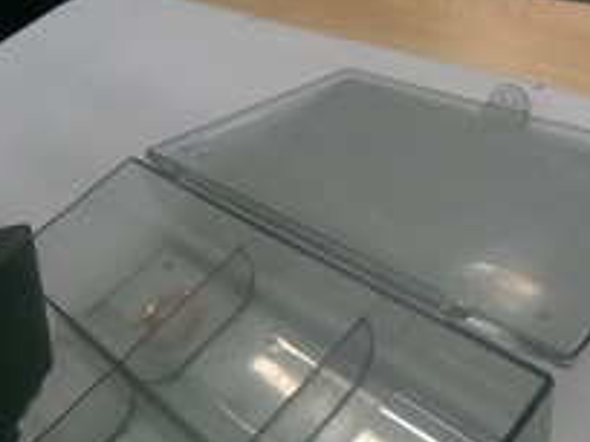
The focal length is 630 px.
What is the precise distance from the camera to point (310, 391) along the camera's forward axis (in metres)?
0.184

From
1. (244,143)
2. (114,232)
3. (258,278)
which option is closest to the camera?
(258,278)

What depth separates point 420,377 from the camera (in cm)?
19.4

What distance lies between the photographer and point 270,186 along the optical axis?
28.3cm

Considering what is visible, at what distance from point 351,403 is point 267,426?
0.036 meters

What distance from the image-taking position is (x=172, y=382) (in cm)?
22.4

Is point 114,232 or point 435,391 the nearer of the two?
point 435,391

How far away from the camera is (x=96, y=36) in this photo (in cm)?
46.7

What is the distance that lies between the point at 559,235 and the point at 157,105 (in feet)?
0.789

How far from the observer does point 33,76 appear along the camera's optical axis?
44.8 centimetres

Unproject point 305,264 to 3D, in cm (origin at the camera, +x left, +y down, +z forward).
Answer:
(-0.3, 1.4, 19.9)

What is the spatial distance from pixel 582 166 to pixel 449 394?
0.114 m

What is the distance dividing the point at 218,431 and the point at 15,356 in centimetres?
14.3

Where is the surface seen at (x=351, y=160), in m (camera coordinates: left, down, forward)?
(-0.026, -0.027, 0.285)

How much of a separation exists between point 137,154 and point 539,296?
0.222m

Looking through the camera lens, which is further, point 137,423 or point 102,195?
point 102,195

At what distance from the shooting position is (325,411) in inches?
7.67

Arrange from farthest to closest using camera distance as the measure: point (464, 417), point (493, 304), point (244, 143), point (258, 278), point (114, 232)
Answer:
point (244, 143) > point (114, 232) > point (258, 278) > point (493, 304) > point (464, 417)

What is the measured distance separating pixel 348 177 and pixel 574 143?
3.70 inches

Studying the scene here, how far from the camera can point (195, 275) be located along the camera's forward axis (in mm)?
260

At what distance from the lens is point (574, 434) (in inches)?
6.93

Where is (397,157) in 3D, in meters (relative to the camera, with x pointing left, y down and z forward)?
(-0.046, -0.028, 0.281)

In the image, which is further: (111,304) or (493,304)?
(111,304)
